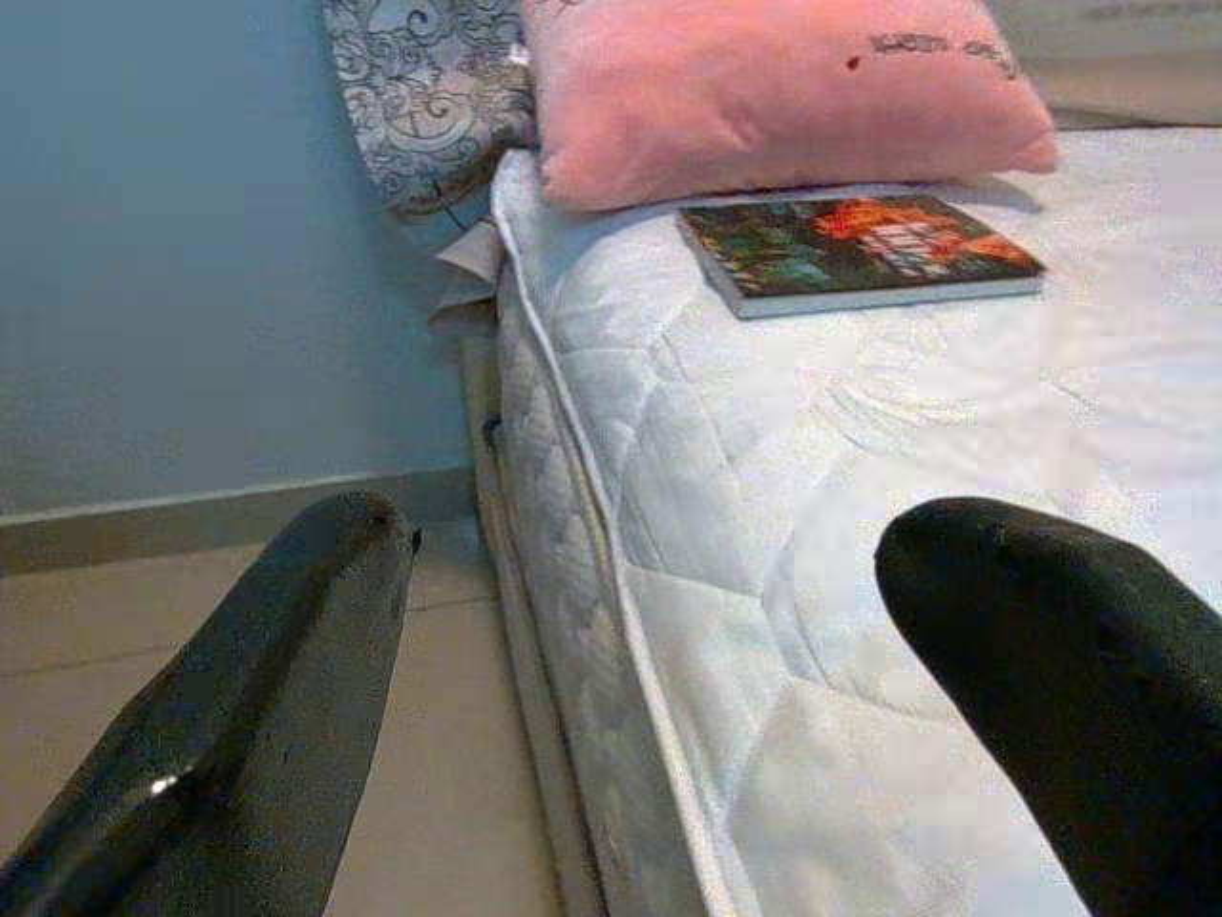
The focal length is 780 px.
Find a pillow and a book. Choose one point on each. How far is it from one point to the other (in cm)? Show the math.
Pillow: at (764, 86), depth ≈ 54.6 cm
Book: at (858, 249), depth ≈ 50.4 cm
Offset in the image plane ≈ 13.6 cm
Depth offset = 54.6 - 50.4 = 4.2 cm
Distance = sqrt(offset in the image plane^2 + depth offset^2) = sqrt(13.6^2 + 4.2^2) = 14.2 cm
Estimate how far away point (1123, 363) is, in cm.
41.5
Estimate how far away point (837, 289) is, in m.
0.46
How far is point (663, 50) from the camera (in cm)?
54.7
